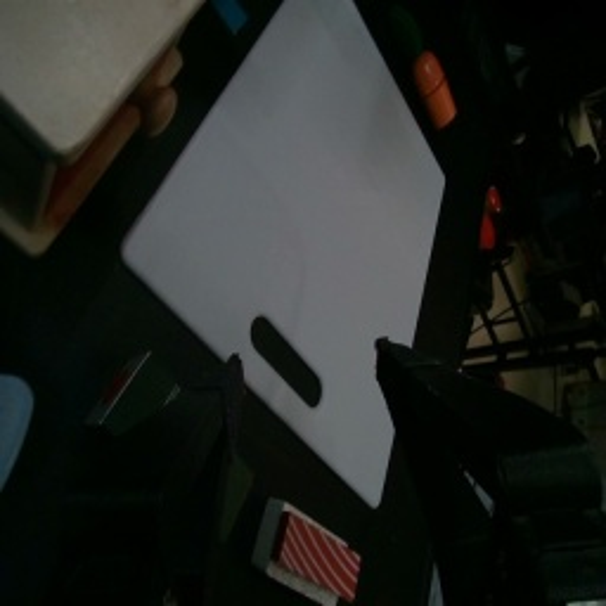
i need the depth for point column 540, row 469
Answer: 7.2 cm.
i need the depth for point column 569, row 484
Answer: 7.2 cm.
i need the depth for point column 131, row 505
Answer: 7.0 cm.
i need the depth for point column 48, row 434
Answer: 17.5 cm.
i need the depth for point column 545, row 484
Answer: 7.1 cm.
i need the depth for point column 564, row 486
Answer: 7.2 cm.
